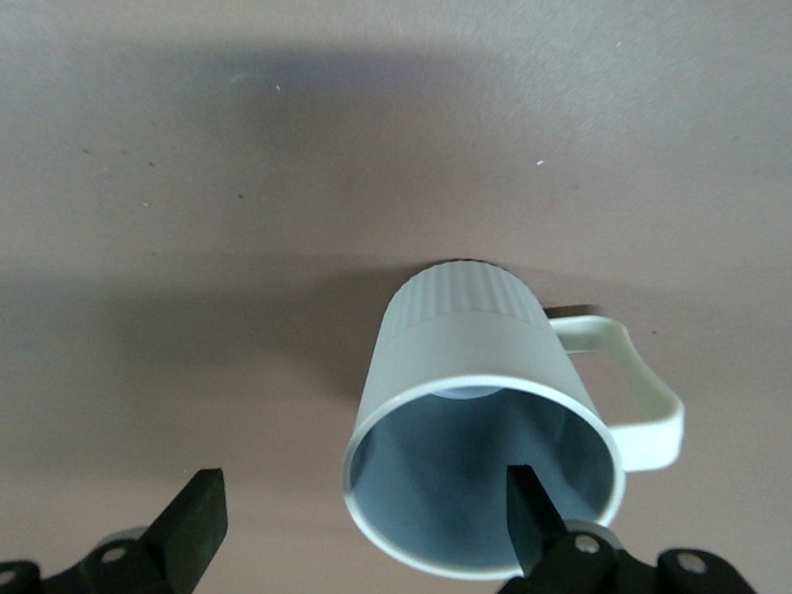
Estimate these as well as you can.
How far forward is the cup at [483, 446], measured from the fingertips along where the gripper points? (in inches) Format: JSON
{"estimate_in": 1.6}
In order to align with the cup at [483, 446], should the arm translate left or right? Format: JSON
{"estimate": "right"}
